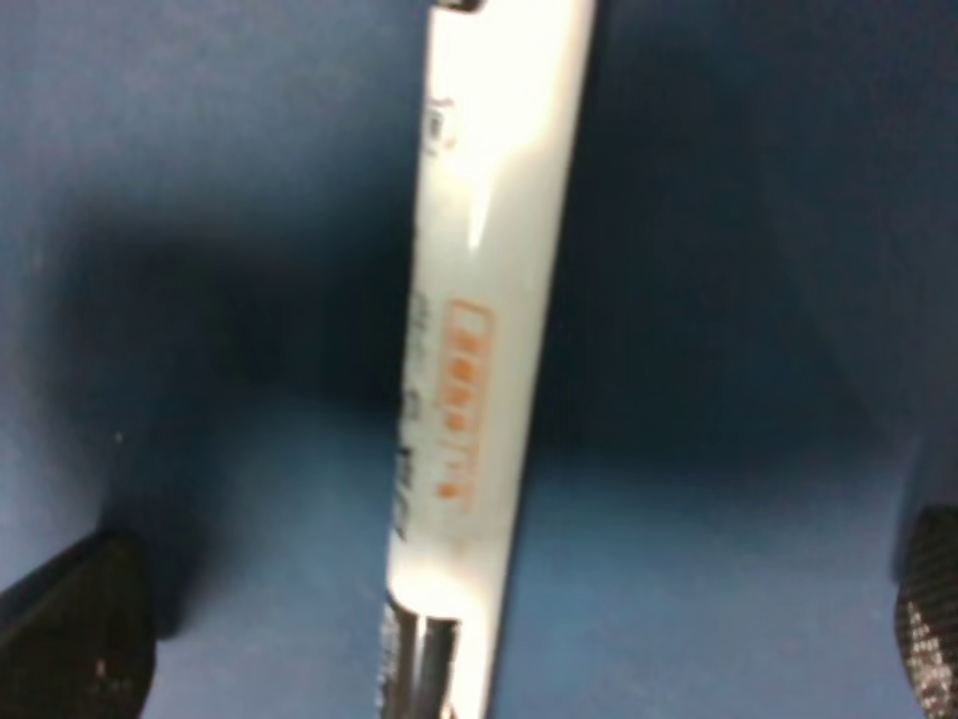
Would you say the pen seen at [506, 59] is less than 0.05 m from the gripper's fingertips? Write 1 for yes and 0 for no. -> 0
